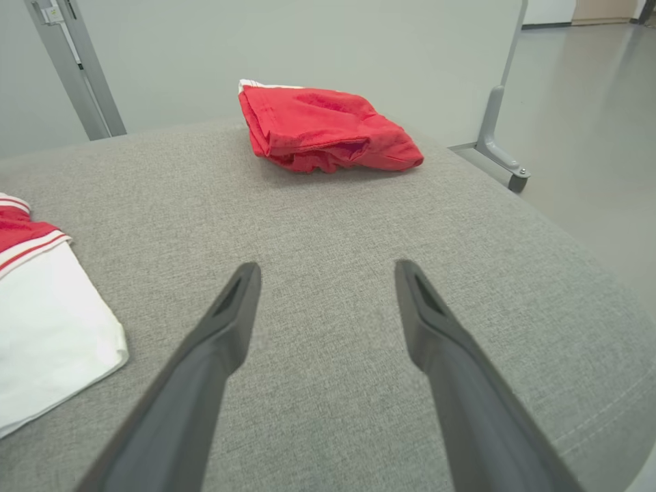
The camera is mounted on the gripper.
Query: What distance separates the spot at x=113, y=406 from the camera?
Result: 15.9 cm
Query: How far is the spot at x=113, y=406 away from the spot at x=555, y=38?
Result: 373.2 cm
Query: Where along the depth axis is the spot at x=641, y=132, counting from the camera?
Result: 140.7 cm
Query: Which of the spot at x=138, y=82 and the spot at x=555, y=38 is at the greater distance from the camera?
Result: the spot at x=555, y=38
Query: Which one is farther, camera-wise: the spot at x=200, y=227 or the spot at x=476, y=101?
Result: the spot at x=476, y=101
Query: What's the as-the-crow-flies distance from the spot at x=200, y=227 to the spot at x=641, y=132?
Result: 188.7 cm
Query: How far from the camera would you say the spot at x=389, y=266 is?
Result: 23.0 cm
